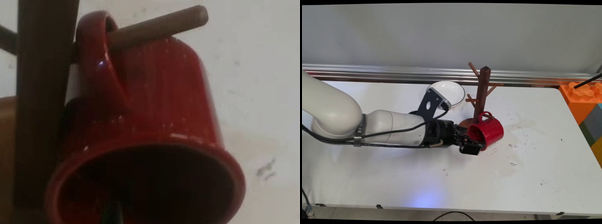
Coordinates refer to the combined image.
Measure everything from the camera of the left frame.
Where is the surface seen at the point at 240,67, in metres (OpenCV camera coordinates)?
(0.084, -0.041, 0.459)

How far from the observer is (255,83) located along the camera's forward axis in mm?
450

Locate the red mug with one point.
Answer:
(154, 131)

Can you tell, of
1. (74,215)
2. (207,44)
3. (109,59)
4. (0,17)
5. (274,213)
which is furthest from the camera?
(207,44)

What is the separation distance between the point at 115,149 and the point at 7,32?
0.07 meters

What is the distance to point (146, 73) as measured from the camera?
245 mm

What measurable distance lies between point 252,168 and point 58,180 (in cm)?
20.1

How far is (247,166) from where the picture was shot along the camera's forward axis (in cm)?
38.7

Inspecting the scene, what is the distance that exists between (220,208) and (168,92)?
0.236 ft

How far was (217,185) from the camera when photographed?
267 millimetres

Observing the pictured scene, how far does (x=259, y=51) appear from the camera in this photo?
48.0 cm

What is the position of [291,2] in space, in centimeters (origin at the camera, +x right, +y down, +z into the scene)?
(15.4, -12.0, 54.5)

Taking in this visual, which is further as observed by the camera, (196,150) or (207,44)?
(207,44)

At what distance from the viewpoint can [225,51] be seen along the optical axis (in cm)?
46.9

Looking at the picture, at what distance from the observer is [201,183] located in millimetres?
285

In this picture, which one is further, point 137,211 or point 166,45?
point 137,211

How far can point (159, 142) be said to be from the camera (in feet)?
0.72

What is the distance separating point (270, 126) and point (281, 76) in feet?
0.22
